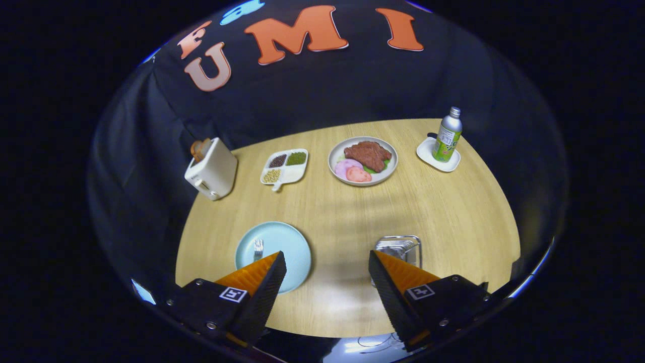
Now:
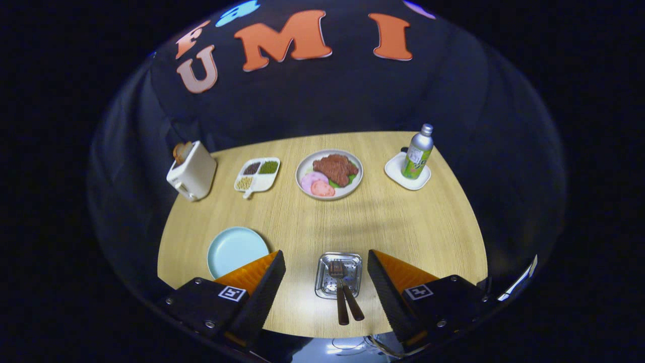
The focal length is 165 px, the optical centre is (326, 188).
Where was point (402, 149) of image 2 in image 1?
[428, 134]
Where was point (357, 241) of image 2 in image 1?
[401, 226]
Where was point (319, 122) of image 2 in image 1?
[341, 113]
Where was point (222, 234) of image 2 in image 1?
[252, 231]
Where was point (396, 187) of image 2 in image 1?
[430, 170]
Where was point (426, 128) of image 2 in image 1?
[454, 110]
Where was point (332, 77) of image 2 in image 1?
[350, 68]
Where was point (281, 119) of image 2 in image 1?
[302, 112]
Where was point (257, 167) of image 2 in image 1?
[283, 159]
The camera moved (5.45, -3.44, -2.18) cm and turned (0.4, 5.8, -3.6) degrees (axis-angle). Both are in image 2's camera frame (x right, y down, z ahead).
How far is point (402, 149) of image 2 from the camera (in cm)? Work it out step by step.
In image 1: (428, 134)
Lens distortion: too large to triangulate
Estimated depth ≈ 55.4 cm
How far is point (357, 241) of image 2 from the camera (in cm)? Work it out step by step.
In image 1: (401, 226)
Lens distortion: too large to triangulate
Estimated depth ≈ 36.4 cm
